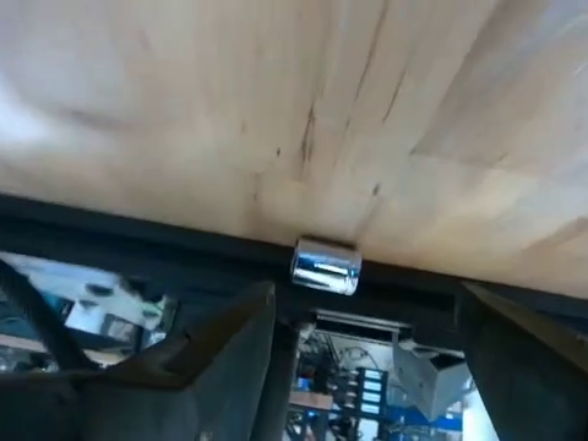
The distance from the camera to the point at 571,256 is 0.113 m.
Along the camera's viewing axis, the point at 361,310 is 0.137 m out.
From the viewpoint of this photo, the point at 200,227 is 0.145 m away.
The image puts the point at 391,262 at a depth of 0.147 m.
The camera is separated from the point at 177,88 by 0.075 m.
